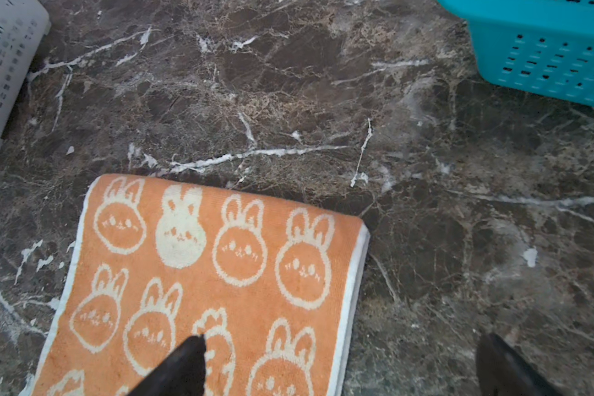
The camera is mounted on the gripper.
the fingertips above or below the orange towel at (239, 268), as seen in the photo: below
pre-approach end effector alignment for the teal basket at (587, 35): 10.0 cm to the right and 7.9 cm up
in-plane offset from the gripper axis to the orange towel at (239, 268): 7.7 cm to the left and 8.3 cm down
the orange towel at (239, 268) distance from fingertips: 16.9 cm
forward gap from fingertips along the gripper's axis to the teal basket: 7.0 cm
